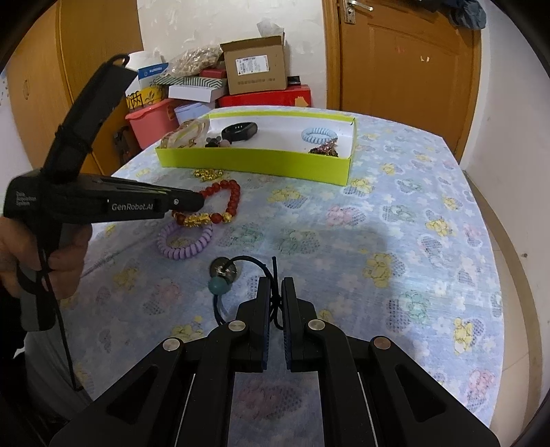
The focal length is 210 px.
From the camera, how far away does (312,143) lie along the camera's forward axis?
283 millimetres

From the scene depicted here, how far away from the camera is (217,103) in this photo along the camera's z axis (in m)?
0.777

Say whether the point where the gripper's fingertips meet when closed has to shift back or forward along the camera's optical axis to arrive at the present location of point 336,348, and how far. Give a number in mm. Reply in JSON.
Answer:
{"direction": "back", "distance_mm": 69}

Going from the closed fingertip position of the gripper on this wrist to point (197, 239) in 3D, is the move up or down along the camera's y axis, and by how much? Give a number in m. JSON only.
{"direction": "up", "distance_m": 0.029}

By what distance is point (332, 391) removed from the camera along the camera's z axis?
0.140 ft

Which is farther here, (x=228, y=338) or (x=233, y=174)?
(x=233, y=174)

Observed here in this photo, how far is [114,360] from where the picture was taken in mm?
101

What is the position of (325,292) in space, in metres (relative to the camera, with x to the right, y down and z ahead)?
(0.035, 0.041, 0.135)

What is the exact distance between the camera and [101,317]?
0.126 m

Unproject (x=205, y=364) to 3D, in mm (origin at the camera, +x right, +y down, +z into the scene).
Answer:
(-21, 40, 52)

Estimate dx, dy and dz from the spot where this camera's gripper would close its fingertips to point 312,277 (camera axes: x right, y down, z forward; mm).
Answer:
(26, -4, 15)

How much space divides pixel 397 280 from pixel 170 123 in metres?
1.020

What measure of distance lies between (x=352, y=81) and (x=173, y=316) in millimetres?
1070

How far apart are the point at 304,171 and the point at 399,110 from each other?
1.003 meters

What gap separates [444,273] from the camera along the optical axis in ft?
0.419

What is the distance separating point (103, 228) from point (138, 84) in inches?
33.66

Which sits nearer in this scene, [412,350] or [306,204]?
[412,350]

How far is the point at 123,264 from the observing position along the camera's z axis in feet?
0.543

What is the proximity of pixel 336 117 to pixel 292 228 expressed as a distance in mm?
225

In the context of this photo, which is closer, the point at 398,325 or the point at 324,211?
the point at 398,325

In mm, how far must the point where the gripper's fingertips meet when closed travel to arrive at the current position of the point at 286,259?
33

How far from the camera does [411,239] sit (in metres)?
0.156

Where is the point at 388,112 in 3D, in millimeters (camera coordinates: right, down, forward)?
(579, -593, 828)

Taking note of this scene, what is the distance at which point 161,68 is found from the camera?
69.9 centimetres

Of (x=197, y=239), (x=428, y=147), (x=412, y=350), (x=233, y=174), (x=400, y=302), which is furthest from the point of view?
(x=428, y=147)

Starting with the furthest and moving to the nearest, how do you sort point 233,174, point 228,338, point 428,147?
point 428,147, point 233,174, point 228,338

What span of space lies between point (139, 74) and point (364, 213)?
1.030 metres
